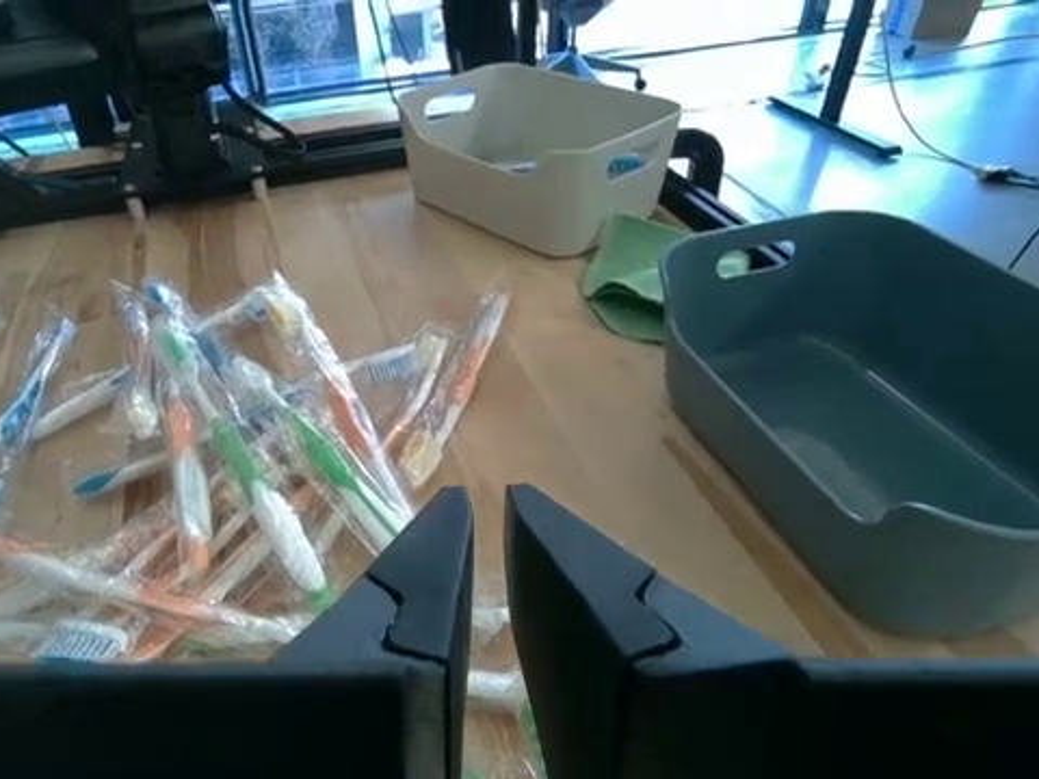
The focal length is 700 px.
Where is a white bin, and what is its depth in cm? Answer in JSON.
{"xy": [572, 165], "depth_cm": 45.6}
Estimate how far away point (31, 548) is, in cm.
29.2
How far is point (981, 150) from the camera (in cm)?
264.4
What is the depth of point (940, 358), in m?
0.349
